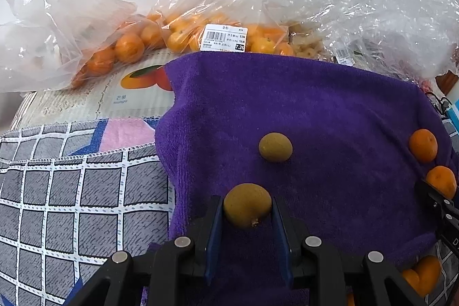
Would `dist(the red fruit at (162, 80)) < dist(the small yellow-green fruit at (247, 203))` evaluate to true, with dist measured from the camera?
No
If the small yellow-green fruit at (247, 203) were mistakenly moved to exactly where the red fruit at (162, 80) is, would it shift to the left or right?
Left
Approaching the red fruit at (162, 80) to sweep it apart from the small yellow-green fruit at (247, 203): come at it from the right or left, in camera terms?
Right
